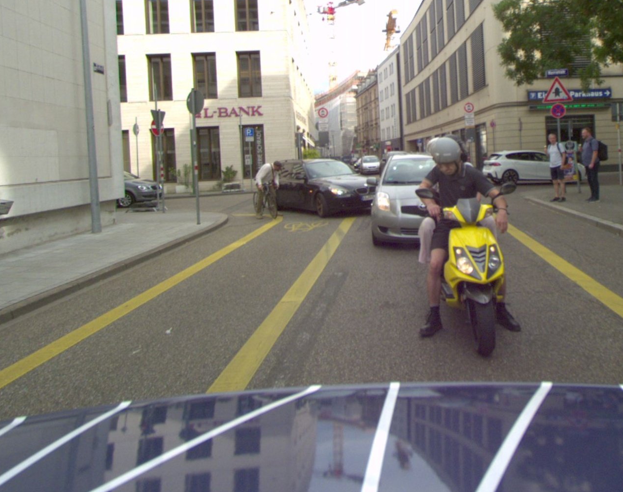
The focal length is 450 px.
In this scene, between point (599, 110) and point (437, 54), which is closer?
point (599, 110)

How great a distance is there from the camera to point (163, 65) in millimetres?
25310

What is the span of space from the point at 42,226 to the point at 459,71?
3119cm

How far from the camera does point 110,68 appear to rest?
1125 centimetres

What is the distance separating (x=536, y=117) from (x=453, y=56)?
45.2ft

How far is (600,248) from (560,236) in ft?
3.53

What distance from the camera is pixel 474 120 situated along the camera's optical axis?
24.5m

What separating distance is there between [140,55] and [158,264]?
20445 millimetres

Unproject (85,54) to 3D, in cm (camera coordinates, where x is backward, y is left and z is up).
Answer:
(-1015, 474, 416)

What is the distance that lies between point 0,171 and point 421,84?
47.0m

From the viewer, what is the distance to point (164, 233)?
36.5 feet

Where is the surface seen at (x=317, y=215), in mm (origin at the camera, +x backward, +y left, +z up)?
(-11711, -249, 796)

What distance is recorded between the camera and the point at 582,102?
73.8 ft

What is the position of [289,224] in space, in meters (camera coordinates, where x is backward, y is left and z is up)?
(-11.56, 0.43, 0.57)

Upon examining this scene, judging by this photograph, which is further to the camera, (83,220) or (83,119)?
(83,220)

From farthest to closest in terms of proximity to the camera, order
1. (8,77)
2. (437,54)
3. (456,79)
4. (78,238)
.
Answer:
(437,54), (456,79), (78,238), (8,77)

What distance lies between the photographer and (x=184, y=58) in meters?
24.7

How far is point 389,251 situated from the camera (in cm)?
753

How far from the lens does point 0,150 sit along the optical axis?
8.35 metres

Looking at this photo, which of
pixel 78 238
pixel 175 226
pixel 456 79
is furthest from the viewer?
pixel 456 79

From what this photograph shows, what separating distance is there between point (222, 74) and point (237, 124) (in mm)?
2846

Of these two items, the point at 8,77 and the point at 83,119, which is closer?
the point at 8,77

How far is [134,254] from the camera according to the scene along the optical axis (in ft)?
29.6
